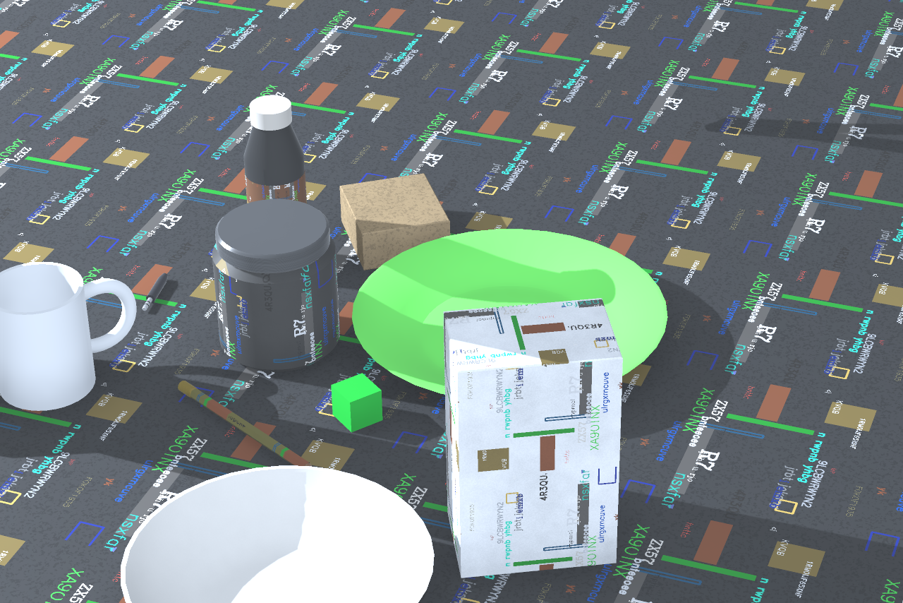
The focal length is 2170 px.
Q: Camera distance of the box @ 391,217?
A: 1.63 meters.
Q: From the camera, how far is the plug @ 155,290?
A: 1.60 meters.
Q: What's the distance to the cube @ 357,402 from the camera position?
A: 1.45 meters.
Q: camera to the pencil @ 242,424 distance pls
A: 1.45 meters.
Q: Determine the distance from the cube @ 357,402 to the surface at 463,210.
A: 0.30 meters.
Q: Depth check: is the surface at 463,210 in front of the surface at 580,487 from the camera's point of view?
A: No.
